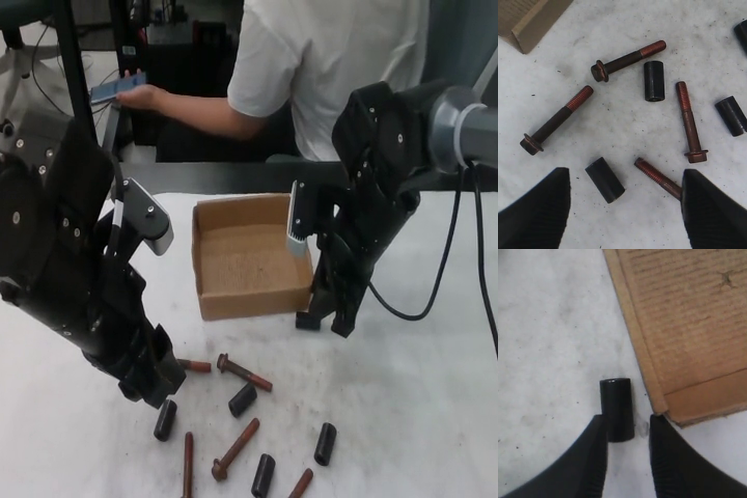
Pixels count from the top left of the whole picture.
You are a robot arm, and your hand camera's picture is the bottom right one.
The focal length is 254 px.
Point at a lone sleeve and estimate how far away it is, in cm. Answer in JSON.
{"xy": [617, 410], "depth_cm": 13.5}
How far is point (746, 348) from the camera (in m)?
0.16
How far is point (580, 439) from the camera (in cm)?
9.1
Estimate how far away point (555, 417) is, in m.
0.15
